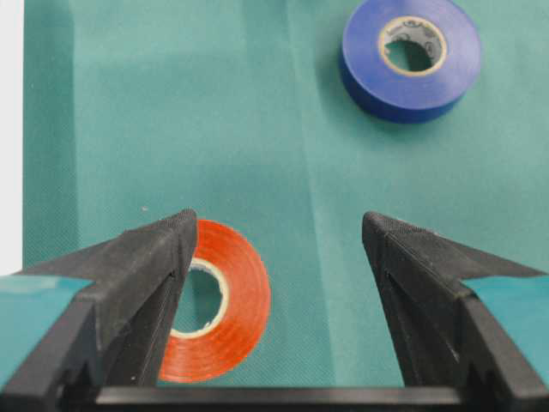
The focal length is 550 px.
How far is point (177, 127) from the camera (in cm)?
29.6
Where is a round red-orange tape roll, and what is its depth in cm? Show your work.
Pixel: (201, 355)
Edges: (205, 379), (241, 236)
Size in pixels = √((241 - 205)² + (379 - 236)²) = 147 px
Real size ≈ 6.7 cm
Distance = focal length × real size / size in pixels = 550 × 6.7 / 147 = 25.1 cm
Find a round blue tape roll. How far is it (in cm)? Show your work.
Pixel: (397, 94)
Edges: (341, 61), (480, 61)
Size in pixels = 480 - 341 = 139 px
Real size ≈ 7.6 cm
Distance = focal length × real size / size in pixels = 550 × 7.6 / 139 = 30.1 cm
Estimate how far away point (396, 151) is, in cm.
29.5
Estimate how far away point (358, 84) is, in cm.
28.9
